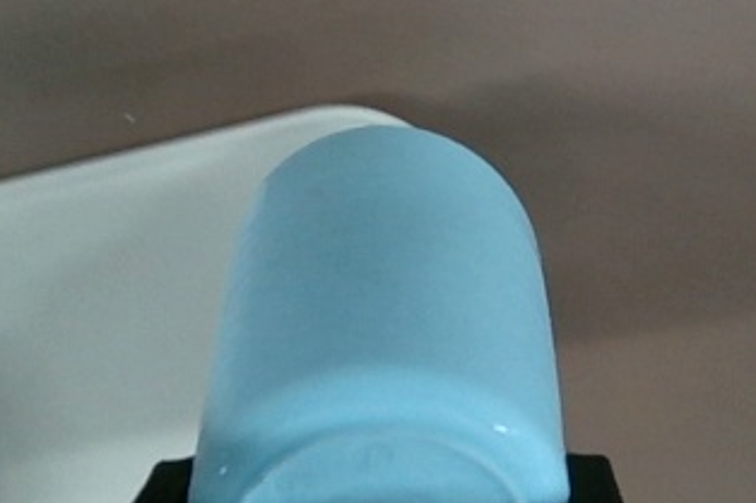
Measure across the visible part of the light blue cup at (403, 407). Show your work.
Physical span ≈ 5.5 cm
Edge pixels: (205, 407), (559, 407)
Span in pixels = 559 - 205 = 354 px
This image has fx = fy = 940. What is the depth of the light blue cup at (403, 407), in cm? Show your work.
Distance = focal length · physical span / span in pixels = 940 · 5.5 / 354 = 14.6 cm
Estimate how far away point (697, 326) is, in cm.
27.8
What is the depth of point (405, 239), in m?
0.166
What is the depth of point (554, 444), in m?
0.141
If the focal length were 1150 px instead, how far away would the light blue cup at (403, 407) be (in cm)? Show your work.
Distance = focal length · physical span / span in pixels = 1150 · 5.5 / 354 = 17.9 cm
